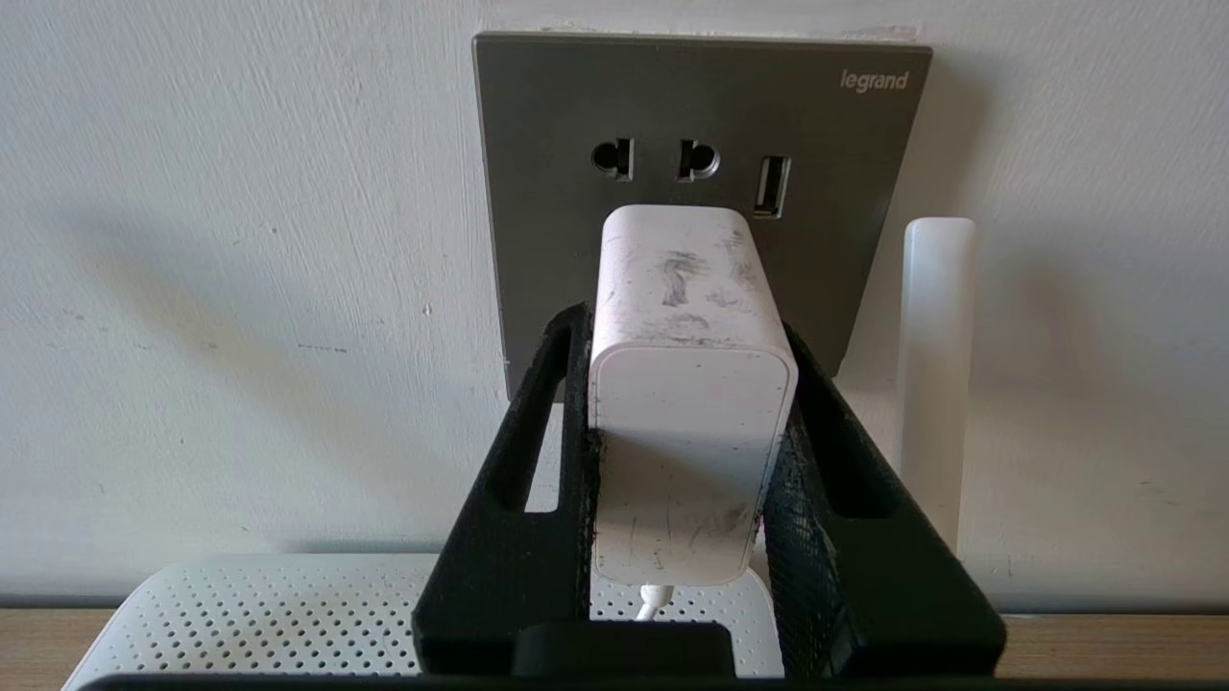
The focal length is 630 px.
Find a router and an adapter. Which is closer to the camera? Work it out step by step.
Router: pixel (288, 613), depth ≈ 19.3 cm
Adapter: pixel (686, 383), depth ≈ 9.4 cm
Compare the depths: 9.4 < 19.3
Closer: adapter
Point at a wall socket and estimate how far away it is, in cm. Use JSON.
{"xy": [701, 106], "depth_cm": 12.7}
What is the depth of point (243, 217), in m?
0.150
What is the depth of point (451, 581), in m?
0.071
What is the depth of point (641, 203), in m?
0.139
